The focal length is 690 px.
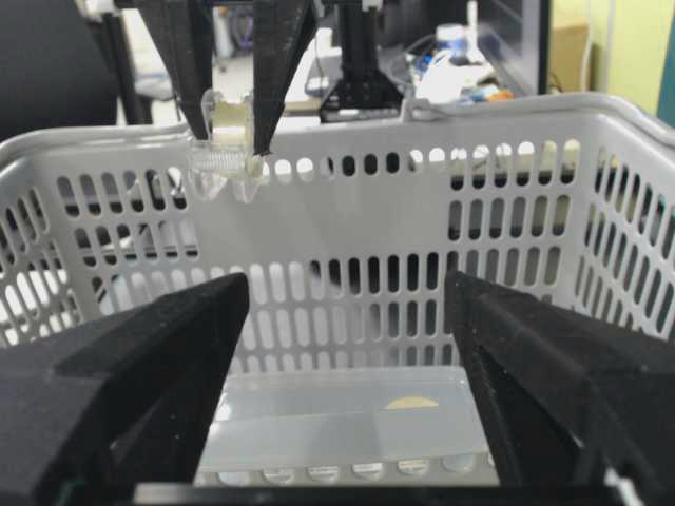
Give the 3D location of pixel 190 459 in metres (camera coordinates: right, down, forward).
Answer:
(-0.025, 0.035, 0.121)

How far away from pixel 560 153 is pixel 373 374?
17.6 cm

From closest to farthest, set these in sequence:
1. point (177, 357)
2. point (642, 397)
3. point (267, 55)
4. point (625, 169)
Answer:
point (642, 397) < point (177, 357) < point (267, 55) < point (625, 169)

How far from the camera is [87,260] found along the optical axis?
438 mm

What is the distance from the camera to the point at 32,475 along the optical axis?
74 mm

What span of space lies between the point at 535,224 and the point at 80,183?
27.1cm

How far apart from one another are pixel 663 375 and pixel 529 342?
21mm

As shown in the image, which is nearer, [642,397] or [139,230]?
[642,397]

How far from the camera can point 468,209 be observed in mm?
411

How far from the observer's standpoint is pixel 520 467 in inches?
4.55

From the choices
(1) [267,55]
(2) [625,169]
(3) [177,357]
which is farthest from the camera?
(2) [625,169]

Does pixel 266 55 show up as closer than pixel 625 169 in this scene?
Yes

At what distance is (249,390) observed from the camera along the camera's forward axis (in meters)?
0.446

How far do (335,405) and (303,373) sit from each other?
0.034 metres

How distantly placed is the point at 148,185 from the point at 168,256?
4.8 centimetres

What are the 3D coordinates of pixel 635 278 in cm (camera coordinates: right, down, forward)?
(16.0, 0.8, 36.3)

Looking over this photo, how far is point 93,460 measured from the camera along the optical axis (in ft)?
0.270

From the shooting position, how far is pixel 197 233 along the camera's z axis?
1.353 feet

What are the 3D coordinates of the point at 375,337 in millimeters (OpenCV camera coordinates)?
(28, 49, 451)

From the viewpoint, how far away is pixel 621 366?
0.290 ft

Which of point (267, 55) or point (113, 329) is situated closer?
point (113, 329)

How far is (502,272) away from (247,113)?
25.6cm

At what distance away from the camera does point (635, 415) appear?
0.078m
